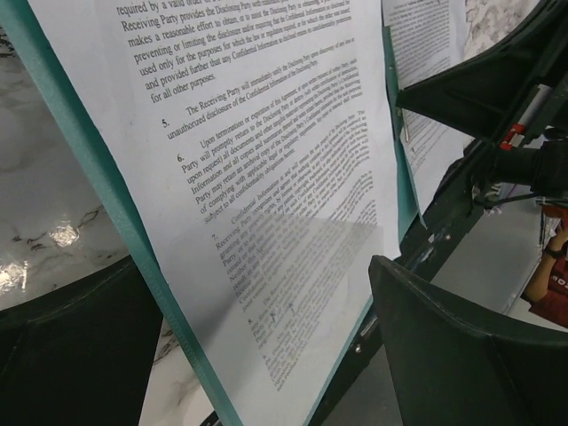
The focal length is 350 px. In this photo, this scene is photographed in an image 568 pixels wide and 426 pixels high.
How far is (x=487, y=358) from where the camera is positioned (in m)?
0.062

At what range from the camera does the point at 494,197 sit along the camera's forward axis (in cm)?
62.4

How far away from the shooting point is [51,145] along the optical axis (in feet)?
0.613

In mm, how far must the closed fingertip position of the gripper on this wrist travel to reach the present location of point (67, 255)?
136

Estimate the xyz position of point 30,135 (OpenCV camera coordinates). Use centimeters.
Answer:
(-13.4, -4.3, 18.0)

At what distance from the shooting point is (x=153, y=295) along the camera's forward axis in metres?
0.126

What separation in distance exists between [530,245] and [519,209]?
0.213m

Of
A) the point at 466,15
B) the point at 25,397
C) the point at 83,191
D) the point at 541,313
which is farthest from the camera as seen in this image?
the point at 541,313

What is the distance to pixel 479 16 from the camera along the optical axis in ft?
1.523

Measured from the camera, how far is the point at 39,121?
0.181 meters

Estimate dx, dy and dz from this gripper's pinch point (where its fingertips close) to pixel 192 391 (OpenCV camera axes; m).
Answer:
(-0.073, 0.129, 0.143)

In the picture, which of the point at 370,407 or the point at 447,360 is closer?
the point at 447,360

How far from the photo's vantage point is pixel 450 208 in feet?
1.784

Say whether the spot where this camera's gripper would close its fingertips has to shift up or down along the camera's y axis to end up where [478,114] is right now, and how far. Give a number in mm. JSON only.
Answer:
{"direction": "up", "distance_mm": 99}

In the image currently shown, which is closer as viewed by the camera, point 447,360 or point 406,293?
point 447,360

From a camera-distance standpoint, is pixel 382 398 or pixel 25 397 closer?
pixel 25 397

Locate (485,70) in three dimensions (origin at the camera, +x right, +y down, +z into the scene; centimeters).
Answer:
(14.6, -10.7, 25.1)

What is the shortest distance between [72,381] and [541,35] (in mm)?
309

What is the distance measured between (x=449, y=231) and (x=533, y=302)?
6.263 feet

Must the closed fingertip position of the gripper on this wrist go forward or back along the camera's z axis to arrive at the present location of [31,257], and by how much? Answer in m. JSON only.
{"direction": "forward", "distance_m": 0.044}

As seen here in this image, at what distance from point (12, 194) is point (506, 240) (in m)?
0.885

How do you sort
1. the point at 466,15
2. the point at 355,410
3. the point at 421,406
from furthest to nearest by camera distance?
the point at 355,410, the point at 466,15, the point at 421,406

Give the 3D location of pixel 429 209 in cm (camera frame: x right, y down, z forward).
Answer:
(20.7, -1.1, 49.9)

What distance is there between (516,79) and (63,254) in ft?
1.060

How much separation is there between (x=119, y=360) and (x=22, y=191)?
0.136m

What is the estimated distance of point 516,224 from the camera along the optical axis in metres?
0.808

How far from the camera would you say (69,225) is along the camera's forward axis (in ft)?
0.663
